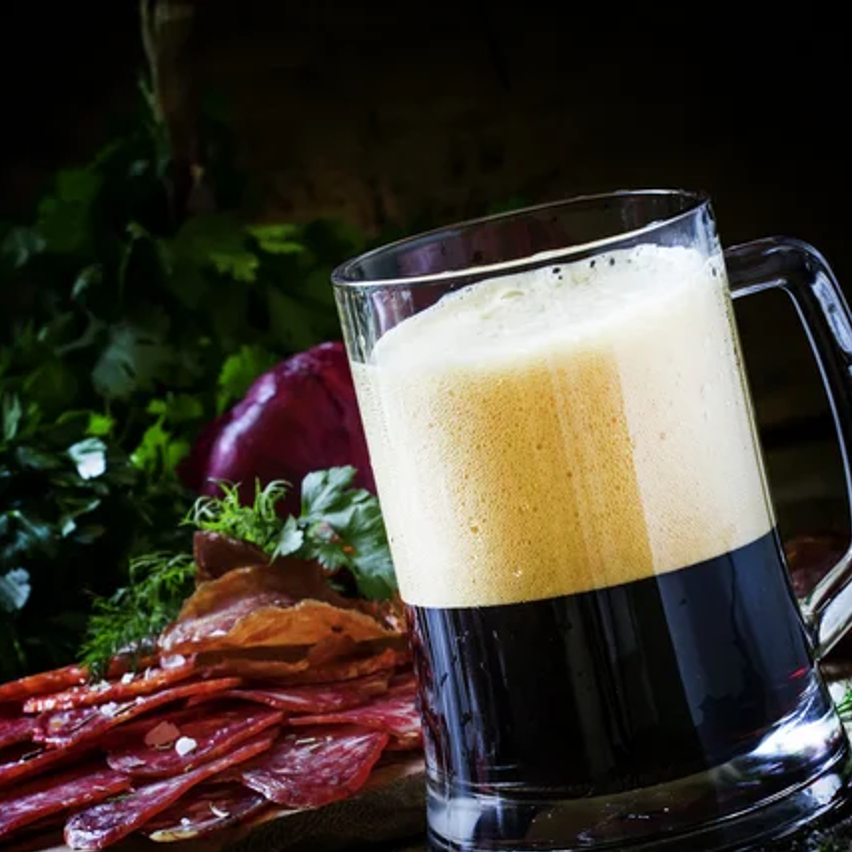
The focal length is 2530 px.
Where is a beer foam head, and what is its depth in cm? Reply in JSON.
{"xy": [565, 429], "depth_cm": 54.0}
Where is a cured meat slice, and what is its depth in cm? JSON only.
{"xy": [150, 801], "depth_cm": 61.7}
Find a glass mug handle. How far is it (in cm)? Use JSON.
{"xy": [849, 426], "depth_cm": 59.3}
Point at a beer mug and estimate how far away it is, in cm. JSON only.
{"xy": [607, 537], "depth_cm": 54.3}
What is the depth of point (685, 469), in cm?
54.8
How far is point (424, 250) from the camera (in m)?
0.578
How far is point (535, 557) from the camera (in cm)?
54.6
